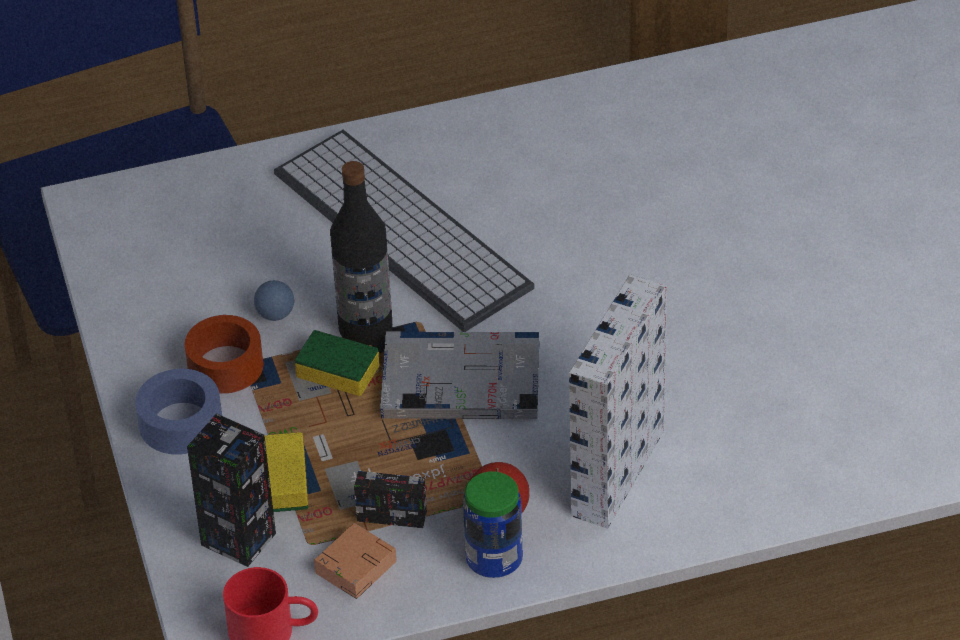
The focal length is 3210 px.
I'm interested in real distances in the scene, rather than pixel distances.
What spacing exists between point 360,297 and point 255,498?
38.9 cm

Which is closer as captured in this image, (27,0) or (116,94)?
(27,0)

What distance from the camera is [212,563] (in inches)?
165.12

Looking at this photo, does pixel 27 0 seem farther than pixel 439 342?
Yes

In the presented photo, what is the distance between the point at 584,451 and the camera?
162.41 inches

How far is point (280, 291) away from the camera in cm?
446.5

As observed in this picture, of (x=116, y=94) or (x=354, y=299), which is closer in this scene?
(x=354, y=299)

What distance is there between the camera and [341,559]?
13.631 feet

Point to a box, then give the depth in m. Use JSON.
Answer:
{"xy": [617, 400], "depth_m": 4.078}

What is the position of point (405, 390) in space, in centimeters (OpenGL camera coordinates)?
(-10.1, -9.6, -437.0)

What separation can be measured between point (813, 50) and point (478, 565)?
1.141 meters

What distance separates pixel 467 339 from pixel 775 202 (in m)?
0.526

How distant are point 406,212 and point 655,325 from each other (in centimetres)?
61.0

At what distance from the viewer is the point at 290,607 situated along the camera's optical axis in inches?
162.93

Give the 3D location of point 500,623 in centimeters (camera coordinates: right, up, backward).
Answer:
(2.6, -39.1, -413.8)

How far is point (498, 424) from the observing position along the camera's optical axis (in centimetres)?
435.0

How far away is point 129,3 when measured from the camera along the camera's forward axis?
531.7cm

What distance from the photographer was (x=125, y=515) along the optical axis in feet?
18.052
